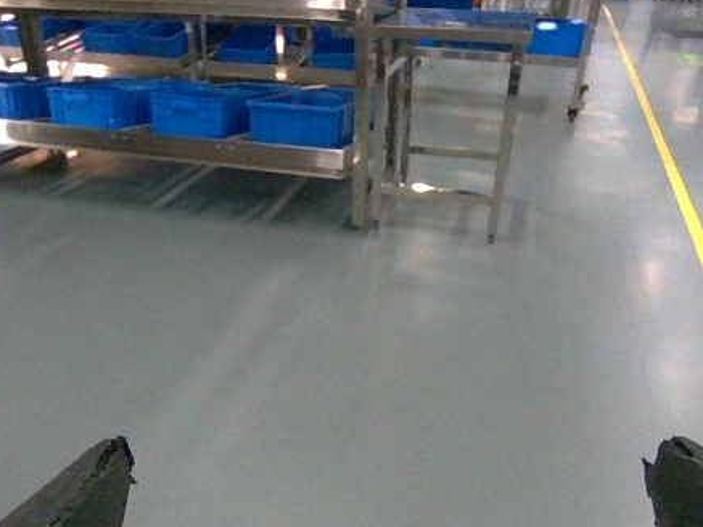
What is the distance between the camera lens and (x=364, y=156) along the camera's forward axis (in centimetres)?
252.1

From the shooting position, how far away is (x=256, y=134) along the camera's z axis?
8.106ft

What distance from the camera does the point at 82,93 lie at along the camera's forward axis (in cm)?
257.2

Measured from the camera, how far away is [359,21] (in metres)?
2.259
